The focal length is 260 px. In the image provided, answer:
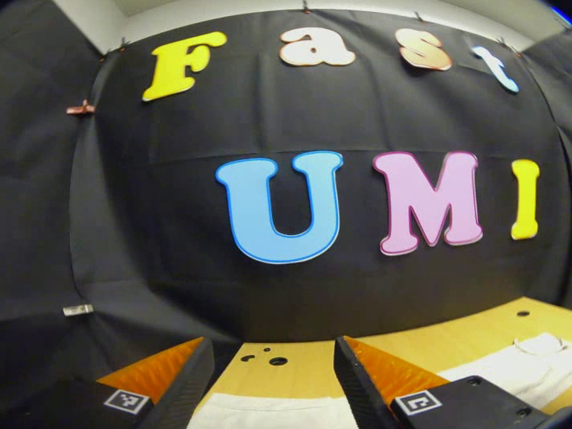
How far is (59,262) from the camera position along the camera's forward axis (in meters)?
0.540

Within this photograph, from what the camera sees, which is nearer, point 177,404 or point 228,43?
point 177,404

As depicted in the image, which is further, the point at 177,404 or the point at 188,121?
the point at 188,121

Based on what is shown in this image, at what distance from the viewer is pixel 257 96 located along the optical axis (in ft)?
2.076

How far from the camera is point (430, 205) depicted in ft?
1.914

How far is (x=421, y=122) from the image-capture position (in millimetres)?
585

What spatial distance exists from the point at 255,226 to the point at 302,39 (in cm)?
66.6

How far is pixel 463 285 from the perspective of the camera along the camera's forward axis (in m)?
0.604

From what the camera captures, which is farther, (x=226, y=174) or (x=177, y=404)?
(x=226, y=174)

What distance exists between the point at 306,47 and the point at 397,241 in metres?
0.679

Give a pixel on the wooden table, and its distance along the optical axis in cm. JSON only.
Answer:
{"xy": [308, 356], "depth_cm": 65.6}

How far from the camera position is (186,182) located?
66.2cm

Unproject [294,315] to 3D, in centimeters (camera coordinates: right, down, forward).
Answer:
(2.5, 32.9, 68.6)

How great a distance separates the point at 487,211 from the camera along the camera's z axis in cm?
58.0

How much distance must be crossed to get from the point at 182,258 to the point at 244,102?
528 mm

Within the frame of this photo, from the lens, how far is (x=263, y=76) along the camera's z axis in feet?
2.051

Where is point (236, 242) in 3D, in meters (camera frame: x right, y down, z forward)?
(-0.127, 0.083, 0.655)

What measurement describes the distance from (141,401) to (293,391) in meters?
0.573
